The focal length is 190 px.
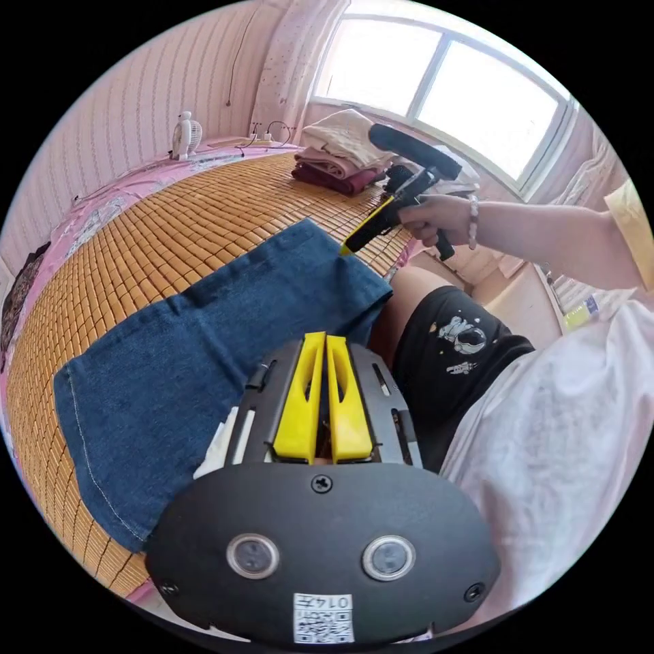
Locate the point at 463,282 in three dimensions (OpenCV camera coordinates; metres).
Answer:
(1.404, -0.531, 1.664)

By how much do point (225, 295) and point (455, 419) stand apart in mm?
393

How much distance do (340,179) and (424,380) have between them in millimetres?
692

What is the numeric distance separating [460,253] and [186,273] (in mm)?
2011

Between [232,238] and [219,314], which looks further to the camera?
[232,238]

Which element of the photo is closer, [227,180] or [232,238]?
[232,238]

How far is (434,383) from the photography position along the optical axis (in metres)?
0.25

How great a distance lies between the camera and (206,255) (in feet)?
1.11

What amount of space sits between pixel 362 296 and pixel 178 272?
0.38 m

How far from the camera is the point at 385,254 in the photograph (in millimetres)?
468

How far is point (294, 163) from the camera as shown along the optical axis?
2.384ft

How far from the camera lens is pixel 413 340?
0.32m

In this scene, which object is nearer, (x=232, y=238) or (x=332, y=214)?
(x=232, y=238)

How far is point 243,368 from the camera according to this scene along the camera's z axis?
24.5 cm

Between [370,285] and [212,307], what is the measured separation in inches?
11.30

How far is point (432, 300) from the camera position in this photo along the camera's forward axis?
32.8cm

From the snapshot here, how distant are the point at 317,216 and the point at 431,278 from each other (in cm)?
35.0

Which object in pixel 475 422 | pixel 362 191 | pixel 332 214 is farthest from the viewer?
pixel 362 191

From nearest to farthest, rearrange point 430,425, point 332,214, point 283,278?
point 430,425
point 283,278
point 332,214

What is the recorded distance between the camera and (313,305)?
324mm

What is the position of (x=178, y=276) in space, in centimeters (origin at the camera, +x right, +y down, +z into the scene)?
(-30.0, -11.4, 30.1)

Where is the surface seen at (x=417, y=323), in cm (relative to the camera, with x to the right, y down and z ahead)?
(16.2, -1.9, 32.9)

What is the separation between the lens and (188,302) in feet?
0.86
